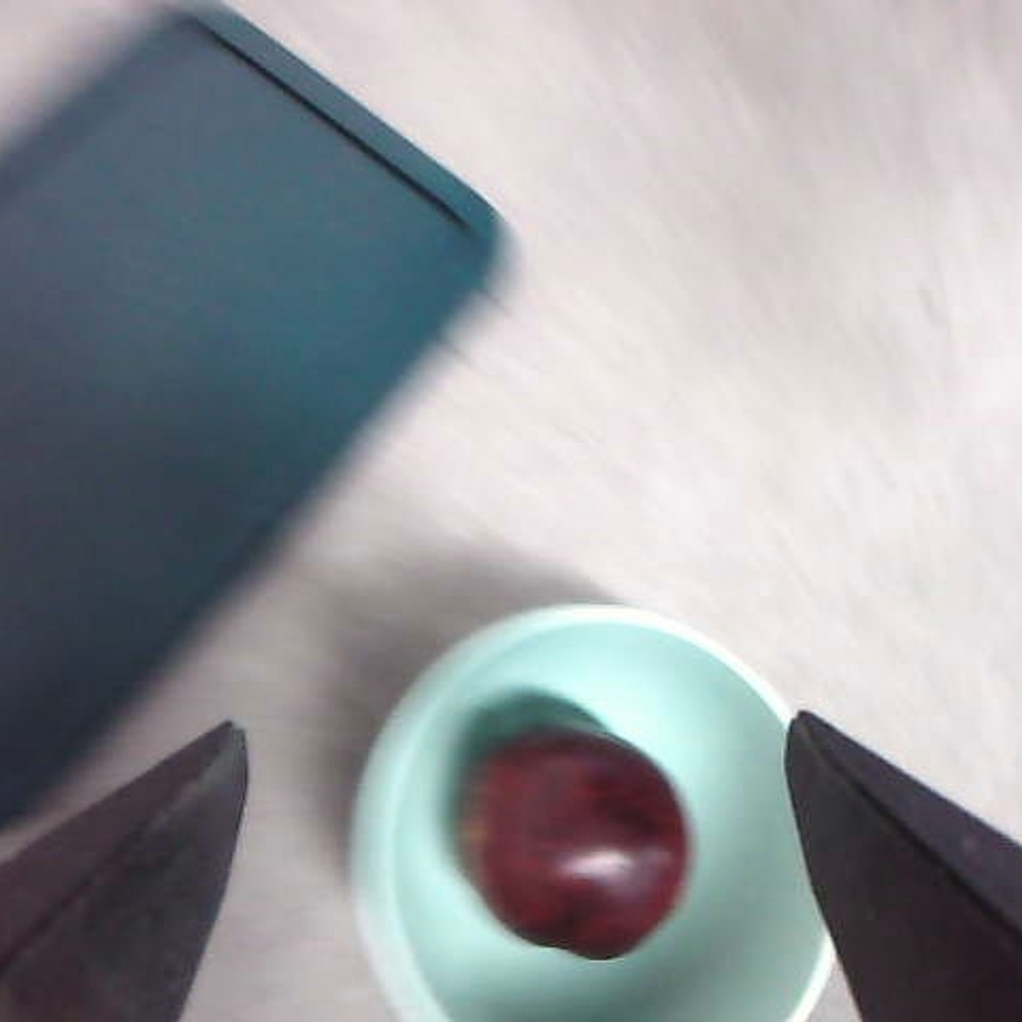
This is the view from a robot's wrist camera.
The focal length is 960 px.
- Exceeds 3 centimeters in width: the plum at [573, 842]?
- yes
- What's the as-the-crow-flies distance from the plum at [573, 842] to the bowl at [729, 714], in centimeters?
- 6 centimeters
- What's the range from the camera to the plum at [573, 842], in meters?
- 0.24 meters
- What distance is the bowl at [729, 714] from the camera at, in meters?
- 0.27 meters
